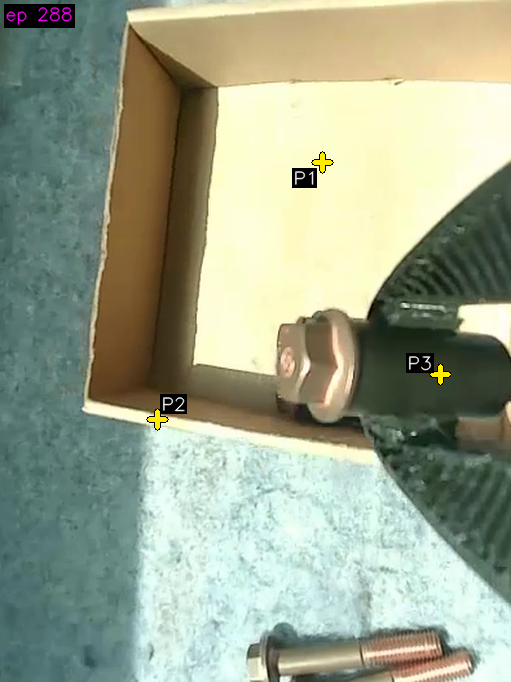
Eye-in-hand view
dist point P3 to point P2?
11.9 centimeters

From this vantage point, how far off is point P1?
24.3 centimeters

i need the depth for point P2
20.3 centimeters

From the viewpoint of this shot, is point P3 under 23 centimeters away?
yes

